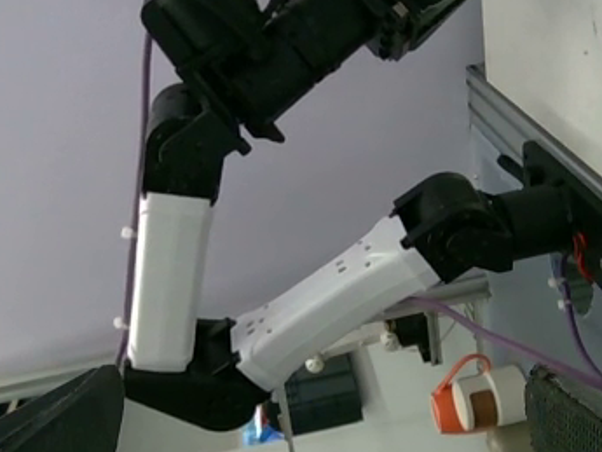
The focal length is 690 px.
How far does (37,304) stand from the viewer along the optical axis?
3.073 ft

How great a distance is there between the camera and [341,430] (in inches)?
132.45

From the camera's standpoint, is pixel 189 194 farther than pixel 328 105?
No

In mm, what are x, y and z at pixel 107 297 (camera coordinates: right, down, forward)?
(-264, 98, 942)

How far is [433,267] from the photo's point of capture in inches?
22.66

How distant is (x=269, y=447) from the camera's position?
3386mm

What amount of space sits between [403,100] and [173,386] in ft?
1.526

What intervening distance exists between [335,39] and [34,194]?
1.714 feet

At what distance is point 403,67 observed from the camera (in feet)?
2.739

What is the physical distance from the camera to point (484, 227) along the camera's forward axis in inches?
22.34

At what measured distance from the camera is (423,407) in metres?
3.332

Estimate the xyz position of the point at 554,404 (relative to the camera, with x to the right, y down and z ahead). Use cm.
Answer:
(4.8, 3.3, 12.5)

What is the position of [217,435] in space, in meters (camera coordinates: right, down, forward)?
(-0.435, 1.091, 3.540)

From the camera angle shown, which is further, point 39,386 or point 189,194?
point 39,386

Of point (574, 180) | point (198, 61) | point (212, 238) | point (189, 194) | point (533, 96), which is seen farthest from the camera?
point (212, 238)

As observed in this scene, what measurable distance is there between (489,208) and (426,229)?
0.066 metres

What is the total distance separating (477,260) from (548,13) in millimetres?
223

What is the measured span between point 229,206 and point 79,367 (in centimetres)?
33.3

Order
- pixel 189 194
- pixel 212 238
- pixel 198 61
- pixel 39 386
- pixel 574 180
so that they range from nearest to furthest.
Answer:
pixel 198 61
pixel 189 194
pixel 574 180
pixel 212 238
pixel 39 386

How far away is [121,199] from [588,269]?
0.564m

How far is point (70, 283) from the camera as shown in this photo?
92.7 cm

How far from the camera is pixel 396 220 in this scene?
599 millimetres
